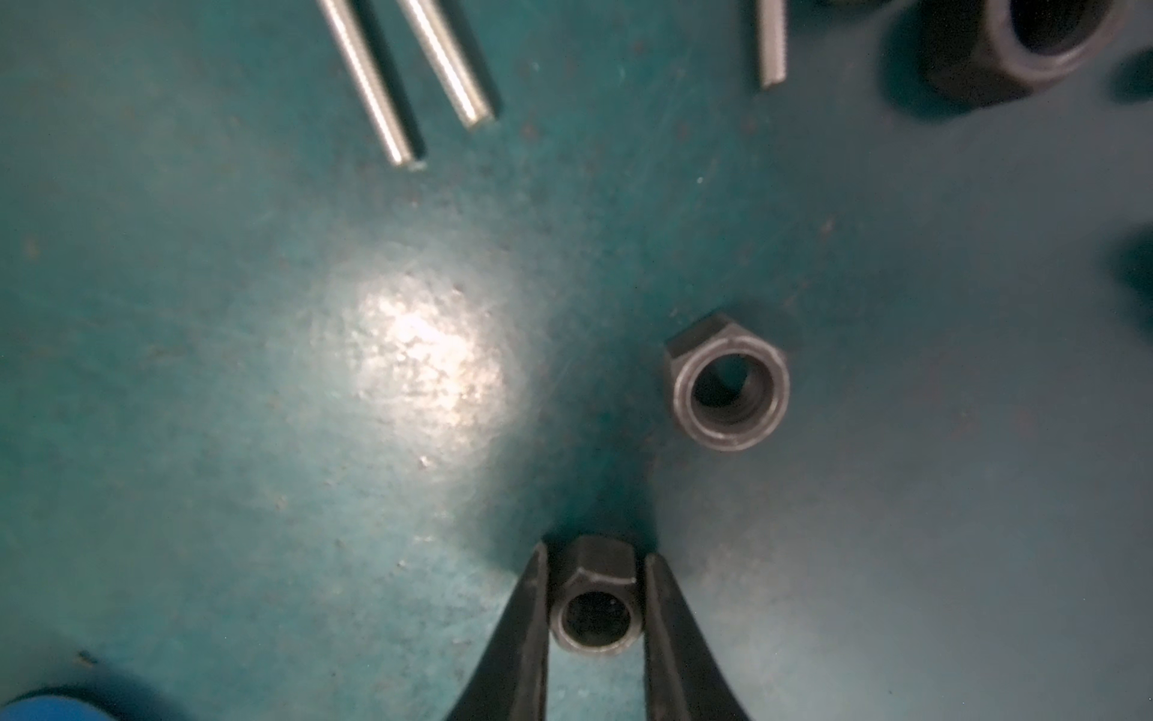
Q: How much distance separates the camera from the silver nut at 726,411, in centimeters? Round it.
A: 8 cm.
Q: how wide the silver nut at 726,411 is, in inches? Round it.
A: 1 in.
